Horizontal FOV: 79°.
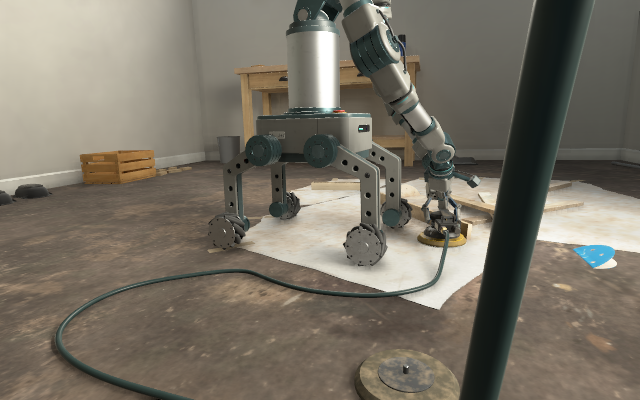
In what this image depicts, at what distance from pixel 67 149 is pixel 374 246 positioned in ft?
8.572

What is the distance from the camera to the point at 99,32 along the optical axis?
295.6cm

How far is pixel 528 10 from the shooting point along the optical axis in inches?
130.96

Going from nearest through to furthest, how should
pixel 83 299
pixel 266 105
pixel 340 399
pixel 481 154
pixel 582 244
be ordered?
pixel 340 399
pixel 83 299
pixel 582 244
pixel 481 154
pixel 266 105

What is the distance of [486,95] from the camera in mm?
3537

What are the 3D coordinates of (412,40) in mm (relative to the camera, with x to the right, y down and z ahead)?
(859, -1481, 3610)

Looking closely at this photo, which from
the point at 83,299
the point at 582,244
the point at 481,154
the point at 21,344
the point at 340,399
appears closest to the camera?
the point at 340,399

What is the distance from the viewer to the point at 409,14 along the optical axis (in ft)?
11.725

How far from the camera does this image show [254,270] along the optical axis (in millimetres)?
1020

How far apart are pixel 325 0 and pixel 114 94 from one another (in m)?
2.642

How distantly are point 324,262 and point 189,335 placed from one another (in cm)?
43.5

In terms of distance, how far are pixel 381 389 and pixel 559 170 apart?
2.821 metres

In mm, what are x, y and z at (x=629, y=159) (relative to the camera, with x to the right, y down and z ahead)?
(2545, -333, 3196)

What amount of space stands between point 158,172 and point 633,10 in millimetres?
4052

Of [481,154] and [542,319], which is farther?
[481,154]

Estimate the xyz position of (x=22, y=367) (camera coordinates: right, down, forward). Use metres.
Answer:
(-0.480, 0.270, 0.628)

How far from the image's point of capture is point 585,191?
1.968 meters

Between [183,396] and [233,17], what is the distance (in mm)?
4139

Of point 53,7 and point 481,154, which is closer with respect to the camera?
point 53,7

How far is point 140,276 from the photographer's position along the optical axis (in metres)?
1.000

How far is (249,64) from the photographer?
13.326 ft

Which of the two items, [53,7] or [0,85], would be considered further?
[53,7]

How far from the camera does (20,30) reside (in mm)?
2384
